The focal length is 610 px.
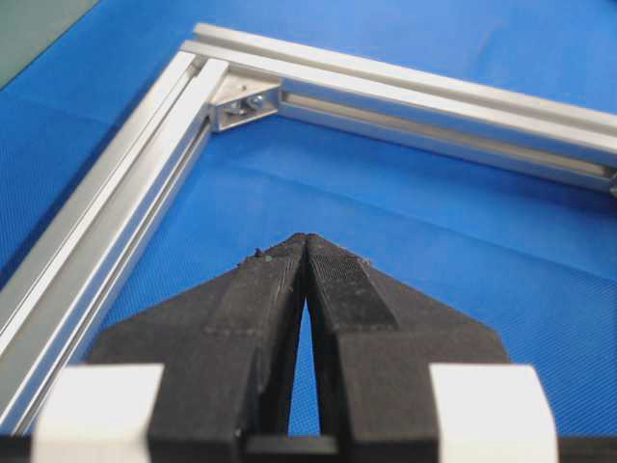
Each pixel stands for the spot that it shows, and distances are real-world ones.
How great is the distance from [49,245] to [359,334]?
0.589 ft

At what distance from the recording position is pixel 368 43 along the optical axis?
1.245 ft

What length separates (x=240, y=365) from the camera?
0.072 m

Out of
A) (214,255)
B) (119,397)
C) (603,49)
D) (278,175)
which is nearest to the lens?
(119,397)

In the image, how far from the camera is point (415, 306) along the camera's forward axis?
3.57 inches

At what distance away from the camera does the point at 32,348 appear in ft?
0.662

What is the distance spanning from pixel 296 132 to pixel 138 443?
26.8 centimetres

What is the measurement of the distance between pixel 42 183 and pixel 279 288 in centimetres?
21.8

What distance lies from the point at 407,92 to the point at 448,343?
24.9 cm

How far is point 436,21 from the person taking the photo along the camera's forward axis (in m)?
0.401

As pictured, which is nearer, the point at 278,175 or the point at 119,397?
the point at 119,397

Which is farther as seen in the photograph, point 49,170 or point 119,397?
point 49,170

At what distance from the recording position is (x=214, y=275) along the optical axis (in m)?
0.260

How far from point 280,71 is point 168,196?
8.9cm

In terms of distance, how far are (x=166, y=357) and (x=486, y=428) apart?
37 millimetres

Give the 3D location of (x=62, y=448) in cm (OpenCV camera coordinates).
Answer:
(-2.4, 2.3, 6.3)

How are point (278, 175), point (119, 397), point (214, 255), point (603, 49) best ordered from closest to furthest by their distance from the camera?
point (119, 397)
point (214, 255)
point (278, 175)
point (603, 49)

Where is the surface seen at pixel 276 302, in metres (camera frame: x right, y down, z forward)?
(-0.003, 0.012, 0.097)

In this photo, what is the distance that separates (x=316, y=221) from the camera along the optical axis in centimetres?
28.4

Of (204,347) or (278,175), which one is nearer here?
(204,347)

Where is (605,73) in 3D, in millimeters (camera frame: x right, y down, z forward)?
(191, -95, 378)

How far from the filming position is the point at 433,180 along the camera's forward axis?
306 mm

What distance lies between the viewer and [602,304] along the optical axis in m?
0.266
